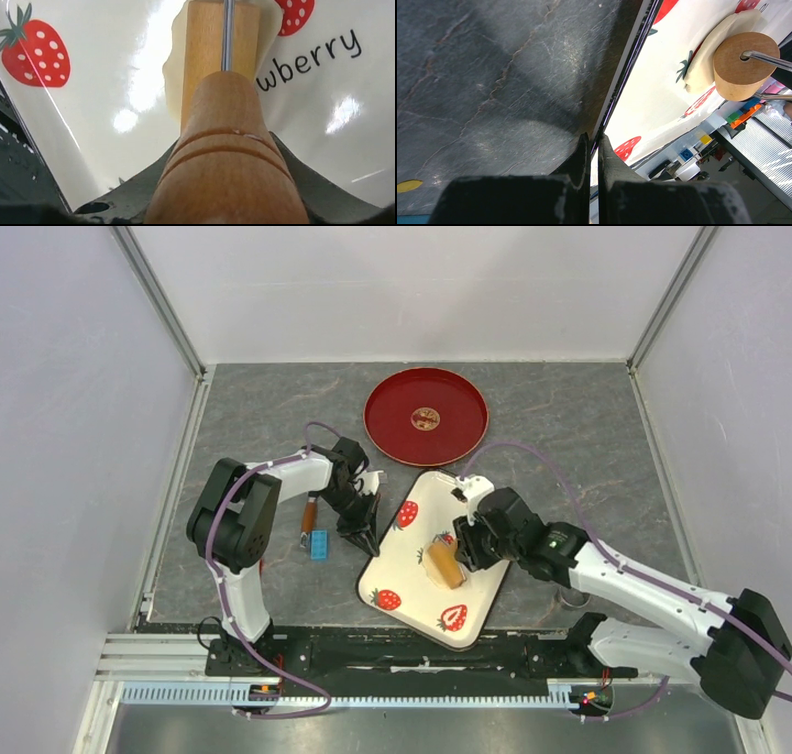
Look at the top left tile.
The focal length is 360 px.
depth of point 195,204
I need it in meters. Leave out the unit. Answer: 0.067
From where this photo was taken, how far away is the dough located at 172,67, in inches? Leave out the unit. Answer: 9.5
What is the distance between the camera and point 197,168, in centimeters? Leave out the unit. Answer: 7.6
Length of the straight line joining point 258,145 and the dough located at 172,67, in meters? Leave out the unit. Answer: 0.161
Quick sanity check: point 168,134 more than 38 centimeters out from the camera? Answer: No.
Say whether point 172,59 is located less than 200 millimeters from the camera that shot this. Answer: No.
